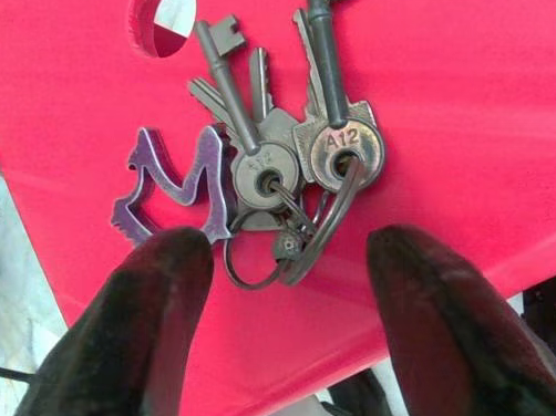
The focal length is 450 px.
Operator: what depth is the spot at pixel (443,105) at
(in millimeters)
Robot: 105
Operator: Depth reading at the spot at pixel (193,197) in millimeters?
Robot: 143
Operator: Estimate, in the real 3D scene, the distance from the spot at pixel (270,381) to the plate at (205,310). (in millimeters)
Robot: No plate in this image.
